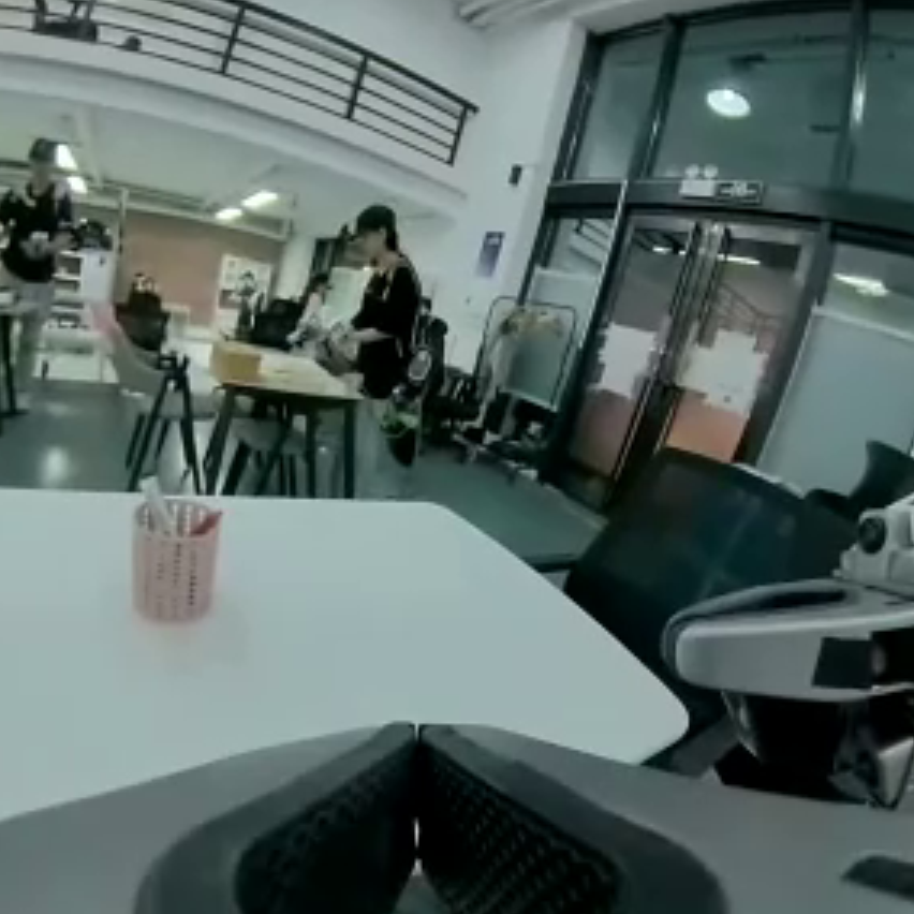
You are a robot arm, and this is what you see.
Operator: How wide is the holder at (178, 561) from the gripper's point of view?
A: 4.3 centimeters B: 7.7 centimeters
Robot: B
Operator: What is the depth value of the holder at (178, 561)?
A: 70.8 centimeters B: 42.6 centimeters
Robot: B
